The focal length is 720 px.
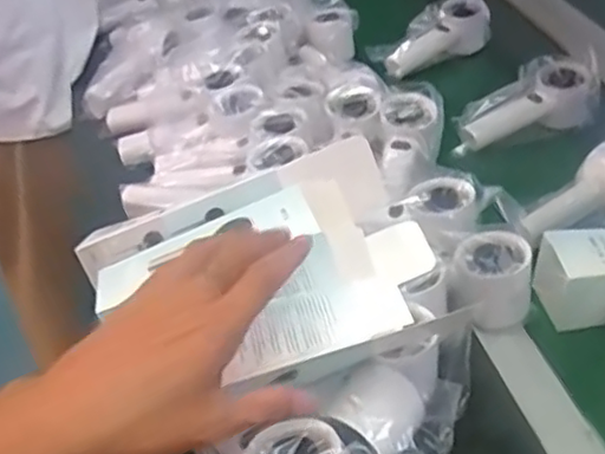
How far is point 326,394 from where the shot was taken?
461mm

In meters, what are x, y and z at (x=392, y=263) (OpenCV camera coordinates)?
(0.070, 0.028, 0.550)

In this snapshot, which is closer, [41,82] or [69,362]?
[69,362]

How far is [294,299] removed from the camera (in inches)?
18.05

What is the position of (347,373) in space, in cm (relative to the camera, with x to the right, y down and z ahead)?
(3.0, 9.6, 46.6)

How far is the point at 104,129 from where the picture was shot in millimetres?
820

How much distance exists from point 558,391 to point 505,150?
37.0 cm

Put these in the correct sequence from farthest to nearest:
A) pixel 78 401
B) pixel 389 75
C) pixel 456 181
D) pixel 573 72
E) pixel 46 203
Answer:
pixel 46 203, pixel 389 75, pixel 573 72, pixel 456 181, pixel 78 401

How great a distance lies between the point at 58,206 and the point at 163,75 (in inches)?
11.97

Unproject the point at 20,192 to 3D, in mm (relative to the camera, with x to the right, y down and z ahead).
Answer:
(-391, -48, 1020)

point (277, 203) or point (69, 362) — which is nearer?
point (69, 362)

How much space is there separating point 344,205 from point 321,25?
437 millimetres

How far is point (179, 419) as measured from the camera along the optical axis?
320 millimetres

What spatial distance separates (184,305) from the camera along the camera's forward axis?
13.67 inches

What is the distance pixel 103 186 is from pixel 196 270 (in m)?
0.68

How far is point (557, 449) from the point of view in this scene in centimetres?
48.2

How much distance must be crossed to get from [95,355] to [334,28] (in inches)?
26.19

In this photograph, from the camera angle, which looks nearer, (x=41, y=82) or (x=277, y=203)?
(x=277, y=203)

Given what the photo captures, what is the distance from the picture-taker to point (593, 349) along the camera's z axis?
554 millimetres

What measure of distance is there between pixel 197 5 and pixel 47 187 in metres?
0.32

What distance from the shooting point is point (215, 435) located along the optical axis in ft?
1.10

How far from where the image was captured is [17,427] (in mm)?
311

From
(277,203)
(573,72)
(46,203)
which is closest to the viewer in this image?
(277,203)
